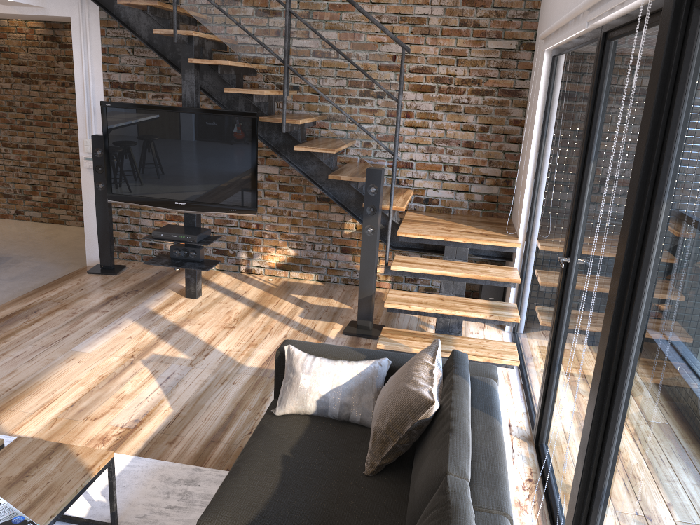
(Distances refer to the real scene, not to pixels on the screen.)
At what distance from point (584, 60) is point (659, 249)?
1.69 meters

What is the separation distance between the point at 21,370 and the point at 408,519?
2753 millimetres

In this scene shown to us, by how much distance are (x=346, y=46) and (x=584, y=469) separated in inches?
122

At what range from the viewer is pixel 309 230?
558 centimetres

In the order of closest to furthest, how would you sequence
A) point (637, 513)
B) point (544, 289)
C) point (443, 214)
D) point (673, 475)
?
point (673, 475) < point (637, 513) < point (544, 289) < point (443, 214)

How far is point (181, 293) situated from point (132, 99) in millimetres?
1826

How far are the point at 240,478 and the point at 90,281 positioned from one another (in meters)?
3.65

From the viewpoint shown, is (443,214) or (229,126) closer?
(229,126)

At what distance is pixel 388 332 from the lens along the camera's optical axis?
4.11m

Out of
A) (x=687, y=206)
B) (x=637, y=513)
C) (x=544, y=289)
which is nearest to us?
(x=687, y=206)

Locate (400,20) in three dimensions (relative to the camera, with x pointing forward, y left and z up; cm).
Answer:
(498, -40, 193)

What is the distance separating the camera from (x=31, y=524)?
1932mm

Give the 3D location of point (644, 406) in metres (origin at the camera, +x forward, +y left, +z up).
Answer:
(1.73, -0.83, -0.41)

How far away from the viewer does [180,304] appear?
4.91 meters

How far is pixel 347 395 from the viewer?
258cm

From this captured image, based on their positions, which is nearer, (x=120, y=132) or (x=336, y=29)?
(x=336, y=29)

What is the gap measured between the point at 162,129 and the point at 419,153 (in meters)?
2.06

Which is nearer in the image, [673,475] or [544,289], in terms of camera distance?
[673,475]

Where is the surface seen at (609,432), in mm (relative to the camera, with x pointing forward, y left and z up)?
(1993, -836, -547)

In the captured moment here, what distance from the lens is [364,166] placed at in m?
5.08

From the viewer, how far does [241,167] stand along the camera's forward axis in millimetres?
4540

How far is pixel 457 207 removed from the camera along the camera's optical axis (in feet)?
17.4

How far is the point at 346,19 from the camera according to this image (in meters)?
5.06
